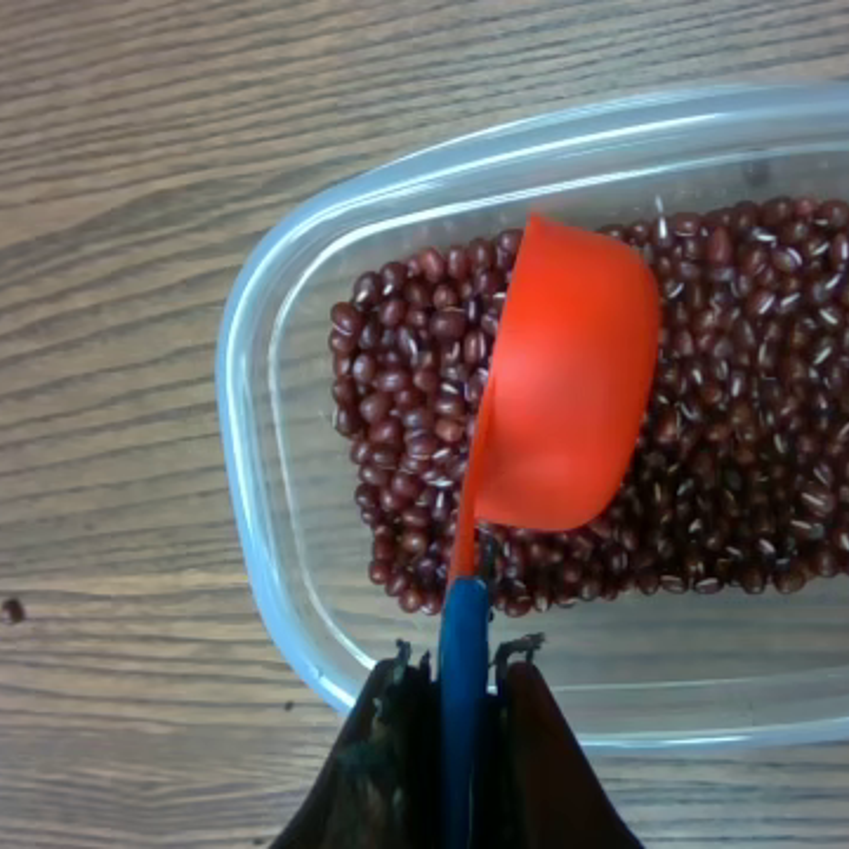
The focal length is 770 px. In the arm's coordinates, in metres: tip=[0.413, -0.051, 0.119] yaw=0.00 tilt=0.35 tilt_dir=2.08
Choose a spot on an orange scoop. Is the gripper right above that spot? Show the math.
Orange scoop: pixel (560, 369)
Spot straight below the gripper: (560, 489)
Error right in the image: about 0.006 m
Error up in the image: about 0.039 m
Image right, in the arm's axes = (cos(yaw), sin(yaw)) = (cos(0.00), sin(0.00)) = (1.000, 0.000)
Image up, in the arm's axes = (-sin(yaw), cos(yaw)) = (0.000, 1.000)
Move = error right * image right + error up * image up = 0.006 * (1.000, 0.000) + 0.039 * (0.000, 1.000) = (0.006, 0.039) m
Target = tip + move = (0.413, -0.051) + (0.006, 0.039) = (0.419, -0.012) m
Length of the move = sqrt(0.006^2 + 0.039^2) = 0.039 m
Lined up (within 0.02 m)? 0.039 >= 0.02, so no
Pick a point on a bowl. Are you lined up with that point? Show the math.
Bowl: pixel (836, 661)
Spot straight below the gripper: (560, 489)
Error right in the image: about 0.077 m
Error up in the image: about -0.045 m
Image right, in the arm's axes = (cos(yaw), sin(yaw)) = (cos(0.00), sin(0.00)) = (1.000, 0.000)
Image up, in the arm's axes = (-sin(yaw), cos(yaw)) = (0.000, 1.000)
Move = error right * image right + error up * image up = 0.077 * (1.000, 0.000) + (-0.045) * (0.000, 1.000) = (0.077, -0.045) m
Target = tip + move = (0.413, -0.051) + (0.077, -0.045) = (0.490, -0.096) m
Length of the move = sqrt(0.077^2 + (-0.045)^2) = 0.089 m
Lined up (within 0.02 m)? 0.089 >= 0.02, so no
